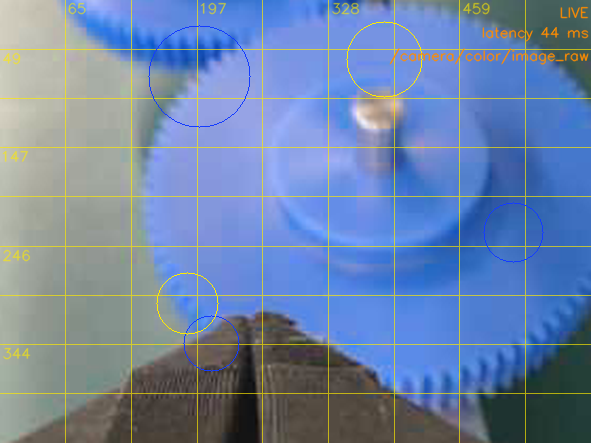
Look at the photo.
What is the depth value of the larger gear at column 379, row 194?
roughly 33 cm
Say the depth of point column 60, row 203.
roughly 41 cm
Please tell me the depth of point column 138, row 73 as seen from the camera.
roughly 44 cm
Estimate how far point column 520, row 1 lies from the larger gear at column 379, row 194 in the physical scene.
roughly 14 cm
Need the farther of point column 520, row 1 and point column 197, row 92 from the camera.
point column 520, row 1
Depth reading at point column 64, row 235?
roughly 41 cm
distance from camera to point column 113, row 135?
roughly 43 cm
